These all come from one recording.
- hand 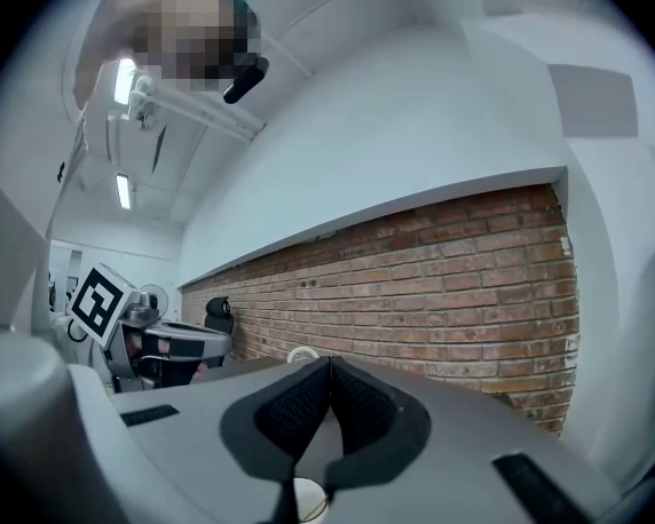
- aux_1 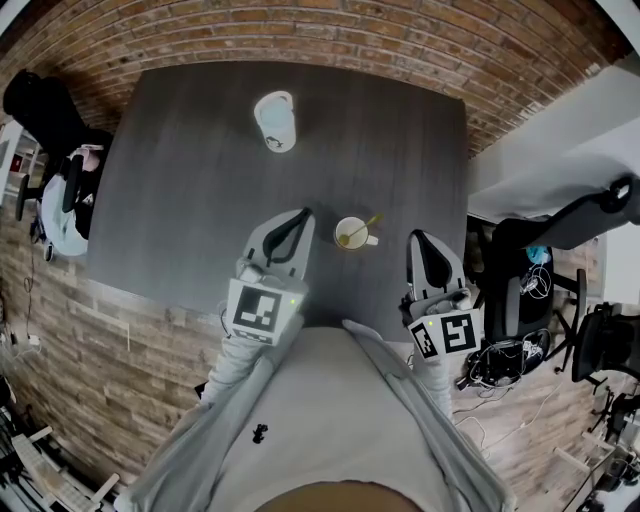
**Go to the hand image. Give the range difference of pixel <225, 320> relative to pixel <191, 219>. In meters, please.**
-1.775 m

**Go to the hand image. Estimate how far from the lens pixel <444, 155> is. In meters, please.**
0.440 m

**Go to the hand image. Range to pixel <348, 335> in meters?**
0.689 m

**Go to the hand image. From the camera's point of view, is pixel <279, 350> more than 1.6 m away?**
no

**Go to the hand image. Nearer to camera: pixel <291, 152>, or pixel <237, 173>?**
pixel <291, 152>

